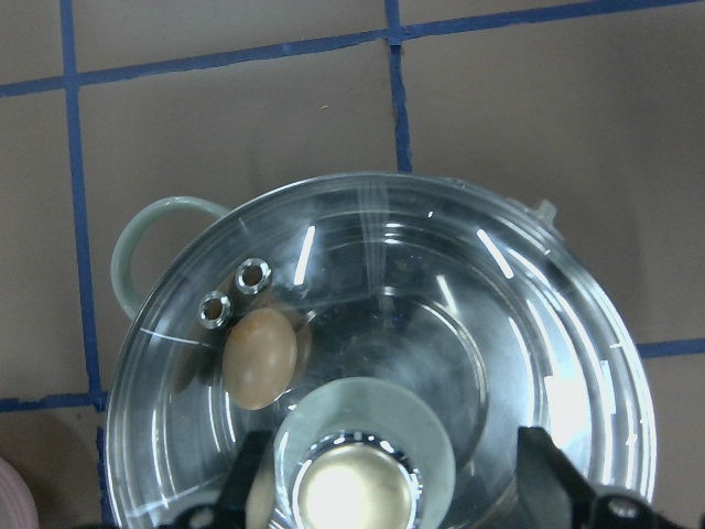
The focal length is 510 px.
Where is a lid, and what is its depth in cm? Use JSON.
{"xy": [522, 358], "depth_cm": 28.8}
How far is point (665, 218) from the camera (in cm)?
34.4
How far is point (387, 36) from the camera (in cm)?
36.3
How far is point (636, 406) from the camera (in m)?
0.220
